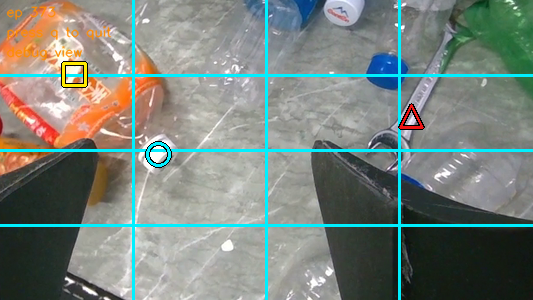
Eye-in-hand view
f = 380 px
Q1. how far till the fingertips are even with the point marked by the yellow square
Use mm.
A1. Approx. 157 mm.

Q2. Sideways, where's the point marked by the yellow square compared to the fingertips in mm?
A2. It comes to 126 mm left.

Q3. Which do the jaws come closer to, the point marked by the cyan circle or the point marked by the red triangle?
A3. The point marked by the cyan circle.

